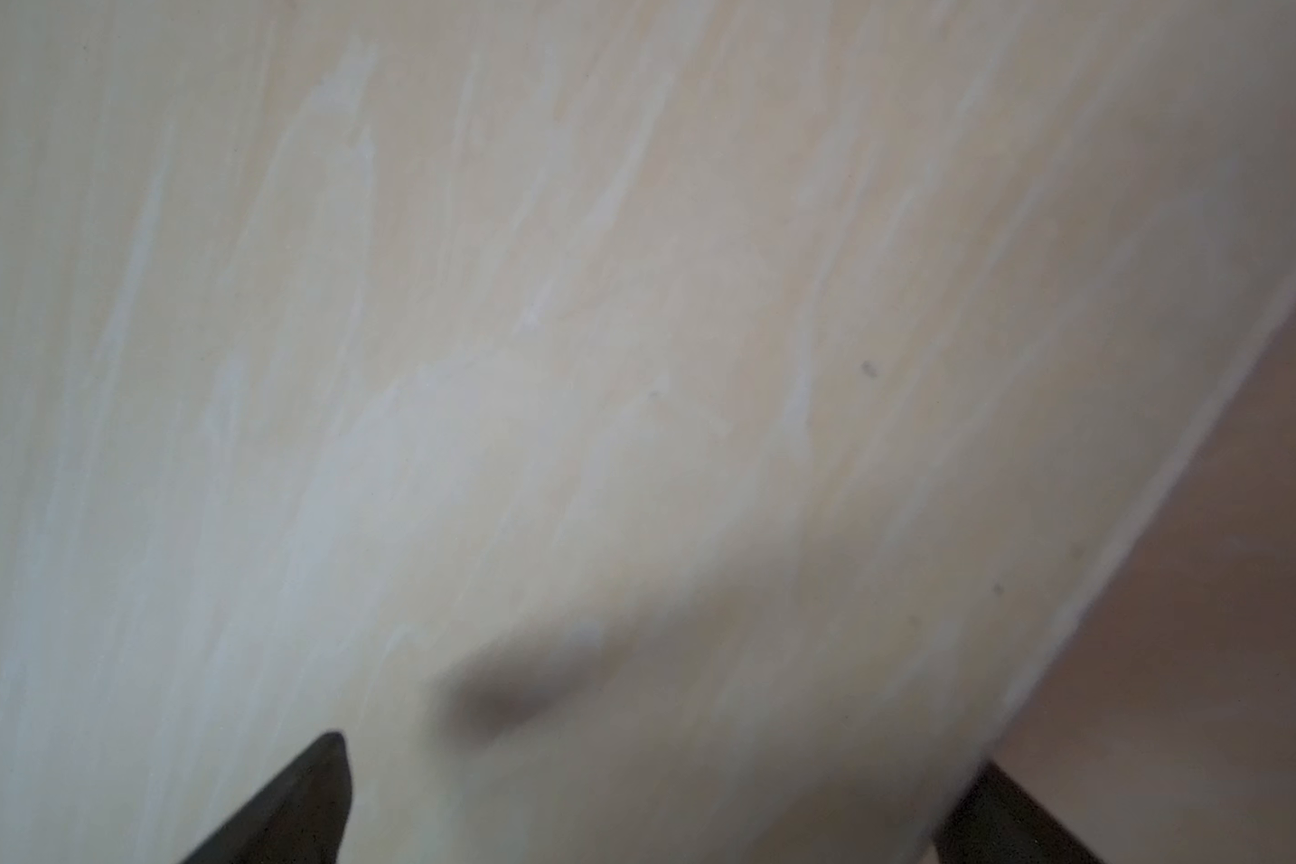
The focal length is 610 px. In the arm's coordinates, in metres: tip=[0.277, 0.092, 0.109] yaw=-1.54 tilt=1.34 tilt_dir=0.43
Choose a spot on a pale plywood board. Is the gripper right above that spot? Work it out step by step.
Pale plywood board: pixel (630, 295)
Spot straight below the gripper: (636, 701)
Gap right in the picture ≈ 0.033 m
Gap up in the picture ≈ 0.043 m
Picture right, in the arm's axes = (cos(yaw), sin(yaw)) = (cos(-1.54), sin(-1.54)) = (0.031, -1.000)
Picture up, in the arm's axes = (-sin(yaw), cos(yaw)) = (1.000, 0.031)
Move = gap right × picture right + gap up × picture up = 0.033 × (0.031, -1.000) + 0.043 × (1.000, 0.031) = (0.044, -0.032) m
Goal = tip + move = (0.277, 0.092) + (0.044, -0.032) = (0.321, 0.060) m
Length of the move = √(0.044² + (-0.032)²) = 0.054 m
Lined up (within 0.02 m)? 0.054 ≥ 0.02, so no
